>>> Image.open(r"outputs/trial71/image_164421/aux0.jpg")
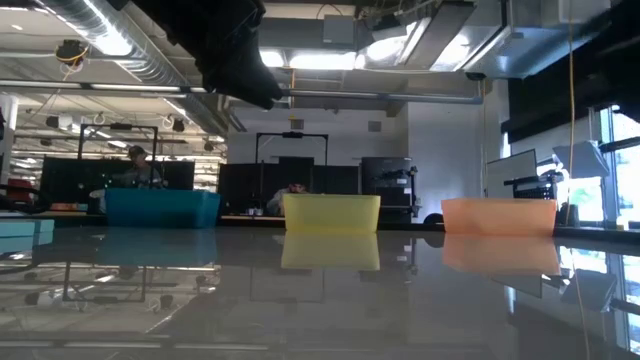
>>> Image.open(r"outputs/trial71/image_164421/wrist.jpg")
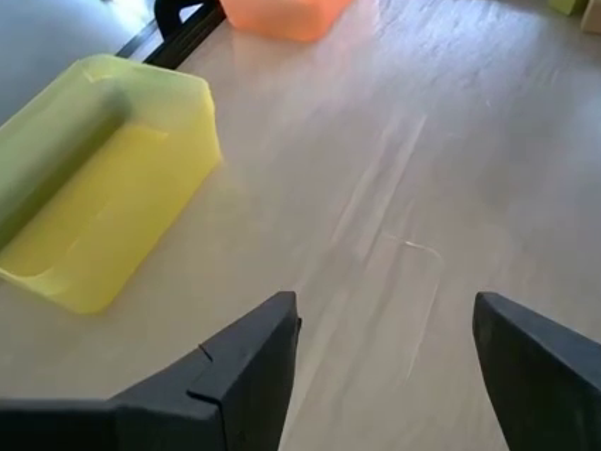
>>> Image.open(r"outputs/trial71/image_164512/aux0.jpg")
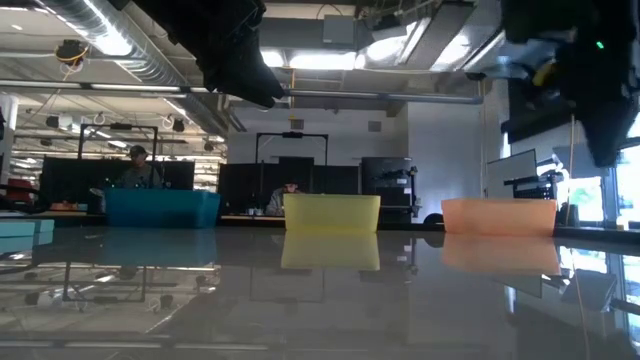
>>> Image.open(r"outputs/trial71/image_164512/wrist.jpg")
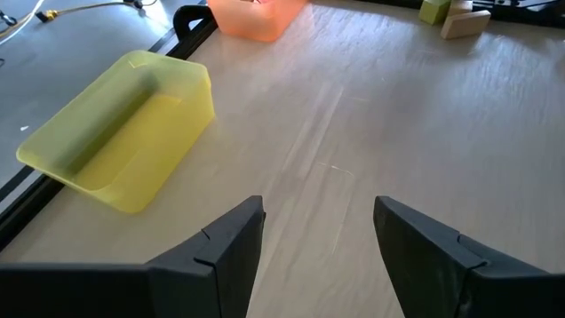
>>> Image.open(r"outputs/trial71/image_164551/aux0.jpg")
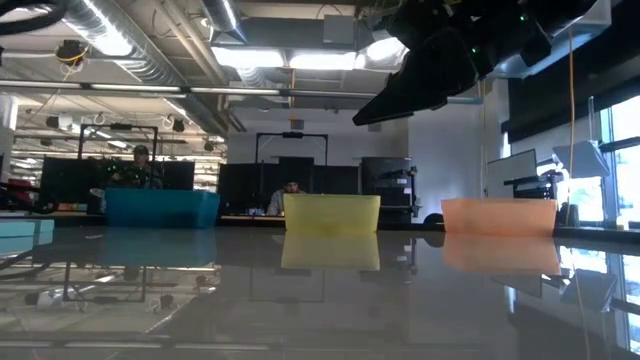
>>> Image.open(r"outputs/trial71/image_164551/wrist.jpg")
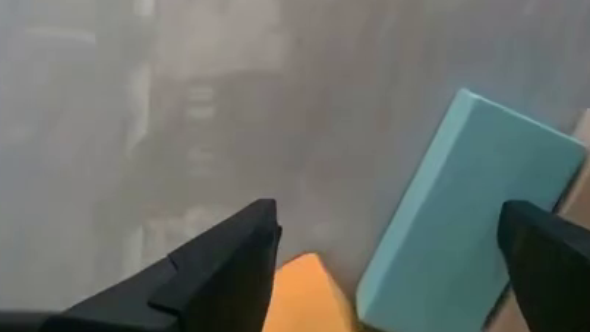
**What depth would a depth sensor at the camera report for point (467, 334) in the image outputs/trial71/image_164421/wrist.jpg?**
27.4cm.

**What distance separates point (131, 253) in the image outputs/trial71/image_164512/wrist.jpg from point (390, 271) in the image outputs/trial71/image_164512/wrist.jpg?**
27.4cm.

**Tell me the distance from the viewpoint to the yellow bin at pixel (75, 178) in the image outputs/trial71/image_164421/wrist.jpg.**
39.4cm.

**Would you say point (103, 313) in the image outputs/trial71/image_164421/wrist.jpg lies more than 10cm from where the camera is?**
Yes.

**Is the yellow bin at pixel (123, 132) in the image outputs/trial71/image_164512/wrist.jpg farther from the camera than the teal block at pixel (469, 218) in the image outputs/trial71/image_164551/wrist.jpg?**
Yes.

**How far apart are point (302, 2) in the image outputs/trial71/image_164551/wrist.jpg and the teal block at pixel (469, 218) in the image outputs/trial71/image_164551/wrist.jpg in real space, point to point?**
6.1cm.

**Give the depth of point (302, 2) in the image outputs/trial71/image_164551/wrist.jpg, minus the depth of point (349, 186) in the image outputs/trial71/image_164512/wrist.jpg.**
-20.1cm.

